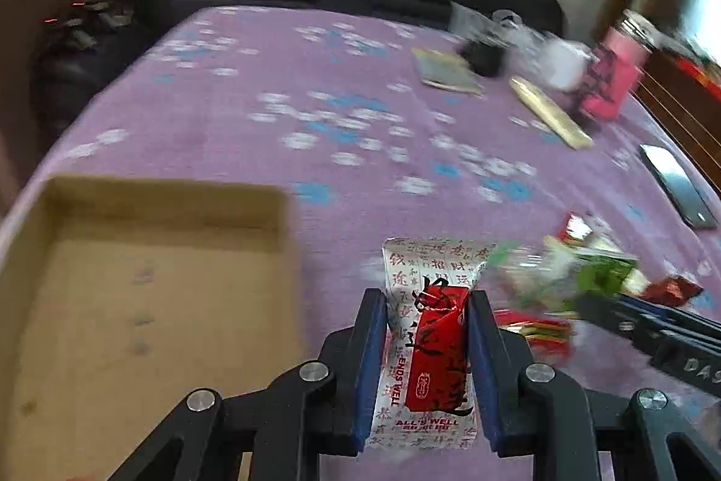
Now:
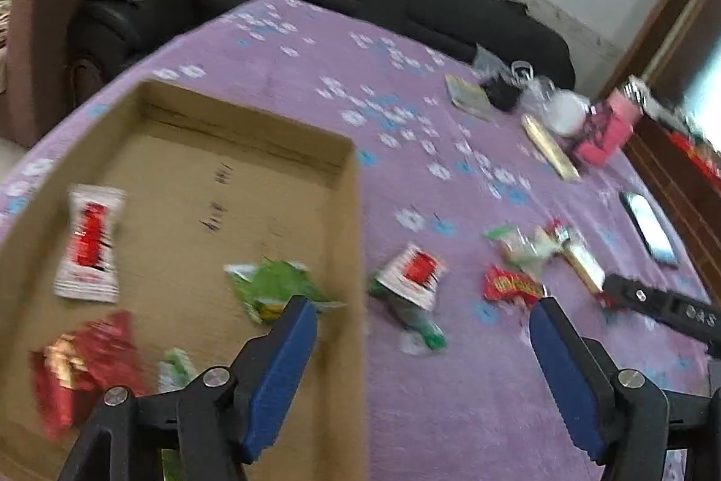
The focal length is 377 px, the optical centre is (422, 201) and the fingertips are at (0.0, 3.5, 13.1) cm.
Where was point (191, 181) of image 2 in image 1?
[117, 286]
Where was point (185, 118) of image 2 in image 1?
[101, 208]
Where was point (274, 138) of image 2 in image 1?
[197, 207]
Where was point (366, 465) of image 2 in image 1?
out of view
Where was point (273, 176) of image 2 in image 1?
[203, 255]
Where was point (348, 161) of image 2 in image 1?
[282, 216]
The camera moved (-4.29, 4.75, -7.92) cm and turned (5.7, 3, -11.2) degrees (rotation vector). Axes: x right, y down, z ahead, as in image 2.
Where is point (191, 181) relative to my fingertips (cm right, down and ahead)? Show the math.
Same point in image 1: (117, 286)
Lens distortion: too large to triangulate
Estimated depth ≈ 24.0 cm
Right of the camera ≈ -17.1 cm
Down from the camera ≈ -1.5 cm
Offset = (right, down, depth) - fingertips = (-17.1, -1.5, 24.0) - (0.0, 3.5, 13.1) = (-17.1, -5.0, 10.9) cm
If I closed now, would that point be between the fingertips? no
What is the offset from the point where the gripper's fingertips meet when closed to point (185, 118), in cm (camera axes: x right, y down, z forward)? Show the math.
Same point in image 1: (101, 208)
Lens distortion: too large to triangulate
Estimated depth ≈ 26.8 cm
Right of the camera ≈ -20.1 cm
Down from the camera ≈ -7.1 cm
Offset = (right, down, depth) - fingertips = (-20.1, -7.1, 26.8) - (0.0, 3.5, 13.1) = (-20.1, -10.6, 13.7) cm
If I closed now, would that point be between the fingertips? no
